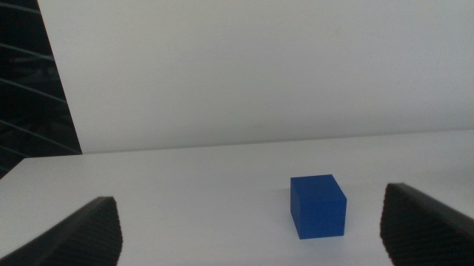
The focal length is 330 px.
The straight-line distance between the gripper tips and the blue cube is 25.4 centimetres.
